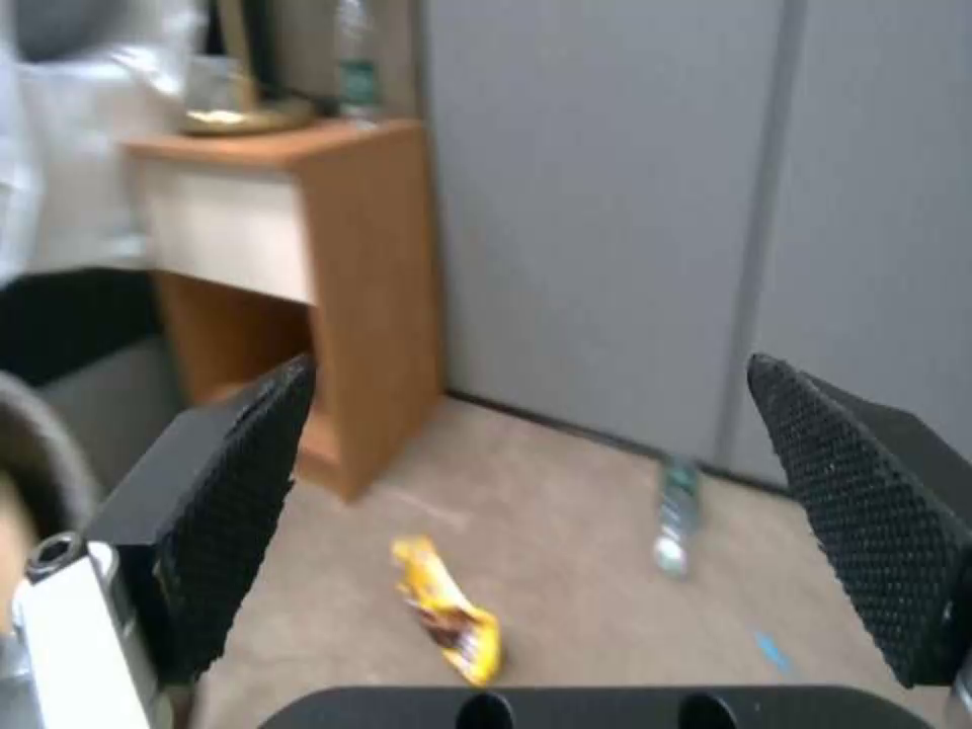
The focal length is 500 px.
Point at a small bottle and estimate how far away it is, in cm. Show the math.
Position in the image: (676, 511)
Opposite edges: (658, 514), (698, 518)
Size in pixels = √((698 - 658)² + (518 - 514)²) = 40 px
True size ≈ 6.0 cm
Distance from the camera = focal length × true size / size in pixels = 500 × 6.0 / 40 = 75.0 cm
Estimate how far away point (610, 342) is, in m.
0.878
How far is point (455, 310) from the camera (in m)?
1.019
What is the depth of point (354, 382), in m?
0.798
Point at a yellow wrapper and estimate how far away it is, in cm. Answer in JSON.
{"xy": [446, 609], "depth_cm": 64.4}
